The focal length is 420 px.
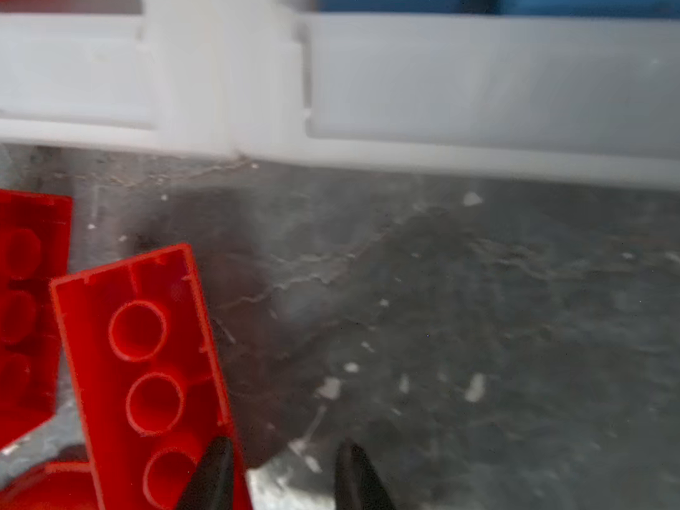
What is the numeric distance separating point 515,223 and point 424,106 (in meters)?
0.05

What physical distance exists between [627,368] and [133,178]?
0.14 m

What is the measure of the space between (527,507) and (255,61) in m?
0.12

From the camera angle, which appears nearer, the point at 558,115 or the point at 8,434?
the point at 558,115

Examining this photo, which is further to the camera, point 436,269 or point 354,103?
point 436,269

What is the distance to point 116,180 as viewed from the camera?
0.383ft

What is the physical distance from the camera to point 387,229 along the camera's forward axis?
0.11m

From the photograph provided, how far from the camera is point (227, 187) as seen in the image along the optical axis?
0.12 m

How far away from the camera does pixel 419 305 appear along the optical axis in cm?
11.5

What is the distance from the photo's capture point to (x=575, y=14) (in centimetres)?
7.5

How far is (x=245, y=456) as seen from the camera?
12.0 centimetres

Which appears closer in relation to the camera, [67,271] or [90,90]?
[90,90]

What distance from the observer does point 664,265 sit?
0.11m

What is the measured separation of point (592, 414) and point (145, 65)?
0.13m

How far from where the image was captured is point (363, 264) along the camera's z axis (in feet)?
0.38

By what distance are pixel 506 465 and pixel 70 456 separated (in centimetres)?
12.3

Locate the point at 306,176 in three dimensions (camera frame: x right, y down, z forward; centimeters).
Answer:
(-1.0, -2.1, 11.4)

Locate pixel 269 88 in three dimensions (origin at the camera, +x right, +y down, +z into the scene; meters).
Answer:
(-0.013, -0.027, 0.070)

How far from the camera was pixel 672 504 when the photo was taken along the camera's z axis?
11.6 cm

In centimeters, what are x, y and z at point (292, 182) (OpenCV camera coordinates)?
(-1.4, -1.9, 11.5)

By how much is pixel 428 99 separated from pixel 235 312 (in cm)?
7.5
